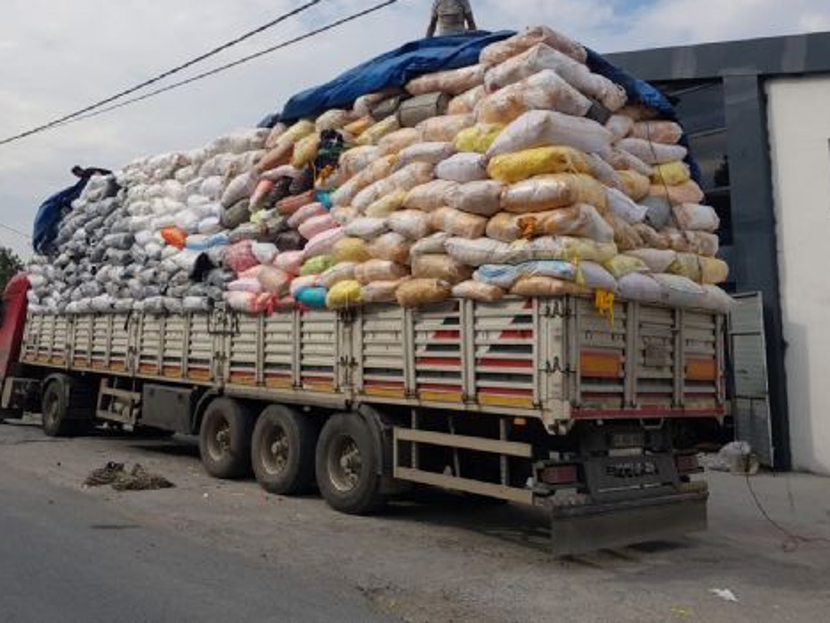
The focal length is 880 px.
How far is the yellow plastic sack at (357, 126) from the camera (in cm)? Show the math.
Edges: (344, 135), (374, 119)
Actual size ≈ 32.9 cm
Size in the image = √((374 − 344)² + (135 − 119)²) = 34 px
Distance from the camera = focal length × actual size ÷ size in the image = 880 × 32.9 ÷ 34 = 851.5 cm
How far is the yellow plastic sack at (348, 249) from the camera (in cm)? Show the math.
Edges: (331, 252), (368, 252)
Actual size ≈ 32.9 cm
Size in the image = 368 − 331 = 37 px
Distance from the camera = focal length × actual size ÷ size in the image = 880 × 32.9 ÷ 37 = 782.5 cm
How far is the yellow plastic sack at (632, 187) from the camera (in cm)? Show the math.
Edges: (618, 180), (650, 180)
Actual size ≈ 26.6 cm
Size in the image = 650 − 618 = 32 px
Distance from the camera = focal length × actual size ÷ size in the image = 880 × 26.6 ÷ 32 = 731.5 cm
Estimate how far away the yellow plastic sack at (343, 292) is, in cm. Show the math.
Edges: (326, 294), (361, 294)
Actual size ≈ 30.5 cm
Size in the image = 361 − 326 = 35 px
Distance from the camera = focal length × actual size ÷ size in the image = 880 × 30.5 ÷ 35 = 766.9 cm
